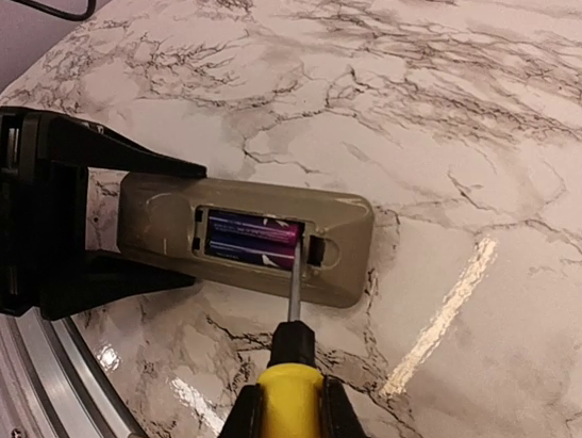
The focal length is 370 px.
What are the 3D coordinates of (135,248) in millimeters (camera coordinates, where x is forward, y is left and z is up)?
(177, 79, -15)

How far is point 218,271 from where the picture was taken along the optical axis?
6.42 inches

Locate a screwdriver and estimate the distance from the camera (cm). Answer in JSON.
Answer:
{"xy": [291, 412], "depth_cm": 7.9}

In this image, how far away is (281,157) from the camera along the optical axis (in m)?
0.218

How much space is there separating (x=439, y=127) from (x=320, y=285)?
123 mm

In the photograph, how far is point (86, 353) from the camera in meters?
0.180

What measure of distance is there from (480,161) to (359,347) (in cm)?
12.0

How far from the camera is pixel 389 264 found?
0.168m

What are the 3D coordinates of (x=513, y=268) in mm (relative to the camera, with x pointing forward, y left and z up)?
(151, -105, -23)

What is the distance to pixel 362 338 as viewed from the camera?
15.4 centimetres

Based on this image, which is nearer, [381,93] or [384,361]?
[384,361]

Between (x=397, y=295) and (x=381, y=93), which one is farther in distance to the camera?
(x=381, y=93)

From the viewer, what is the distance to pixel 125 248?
0.588 feet

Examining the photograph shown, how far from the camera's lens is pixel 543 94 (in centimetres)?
19.7

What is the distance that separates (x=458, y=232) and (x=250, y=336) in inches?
4.39

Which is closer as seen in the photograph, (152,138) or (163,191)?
(163,191)

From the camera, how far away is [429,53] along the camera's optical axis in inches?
9.40

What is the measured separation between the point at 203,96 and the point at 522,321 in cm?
25.9
